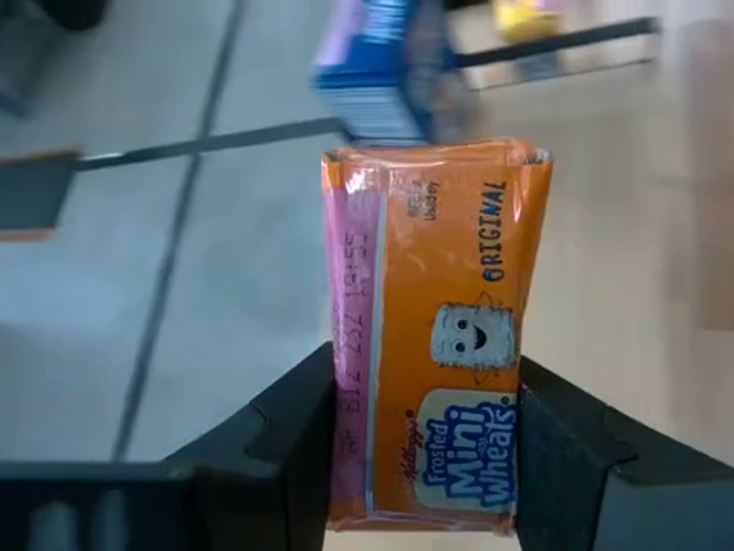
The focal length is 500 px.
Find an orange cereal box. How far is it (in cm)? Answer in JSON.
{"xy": [433, 207], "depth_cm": 8.3}
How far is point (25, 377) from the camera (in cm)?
204.2
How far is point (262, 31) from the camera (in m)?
2.14
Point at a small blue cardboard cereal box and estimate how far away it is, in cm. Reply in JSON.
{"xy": [392, 86], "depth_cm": 22.5}
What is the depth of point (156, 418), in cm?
168.2
